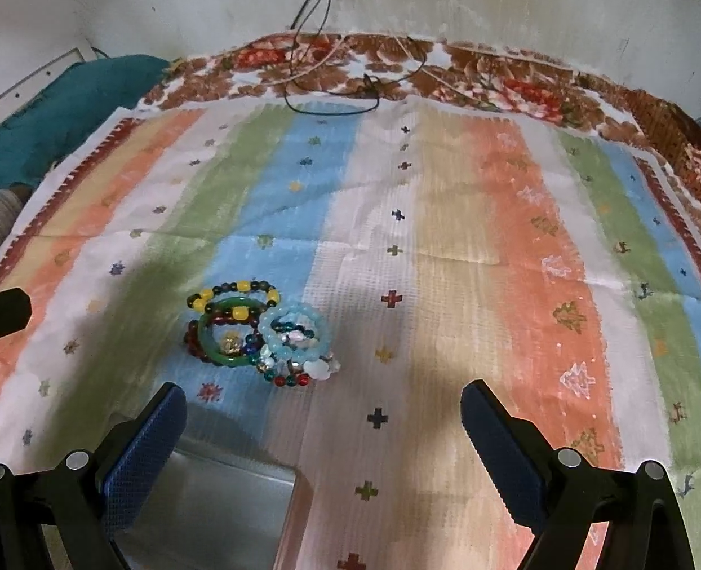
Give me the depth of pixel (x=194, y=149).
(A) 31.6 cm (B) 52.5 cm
B
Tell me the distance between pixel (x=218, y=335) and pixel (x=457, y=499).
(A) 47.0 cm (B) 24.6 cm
B
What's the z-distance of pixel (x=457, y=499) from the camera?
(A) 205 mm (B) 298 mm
A
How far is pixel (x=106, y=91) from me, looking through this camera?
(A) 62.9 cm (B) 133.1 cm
A
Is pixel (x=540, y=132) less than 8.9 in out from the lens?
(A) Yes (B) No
B
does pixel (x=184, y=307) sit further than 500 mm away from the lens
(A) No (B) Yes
A
